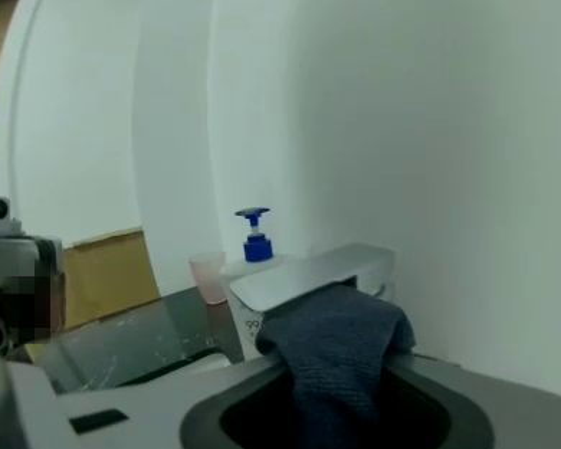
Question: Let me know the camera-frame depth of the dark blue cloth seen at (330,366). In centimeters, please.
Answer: The dark blue cloth seen at (330,366) sits about 7cm away.

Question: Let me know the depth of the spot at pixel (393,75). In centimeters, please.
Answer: The spot at pixel (393,75) sits about 16cm away.

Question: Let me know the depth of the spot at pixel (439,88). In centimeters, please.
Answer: The spot at pixel (439,88) sits about 13cm away.

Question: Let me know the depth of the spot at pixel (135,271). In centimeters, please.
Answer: The spot at pixel (135,271) sits about 80cm away.

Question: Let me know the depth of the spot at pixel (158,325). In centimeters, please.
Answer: The spot at pixel (158,325) sits about 40cm away.

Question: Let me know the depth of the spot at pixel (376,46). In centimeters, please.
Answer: The spot at pixel (376,46) sits about 17cm away.

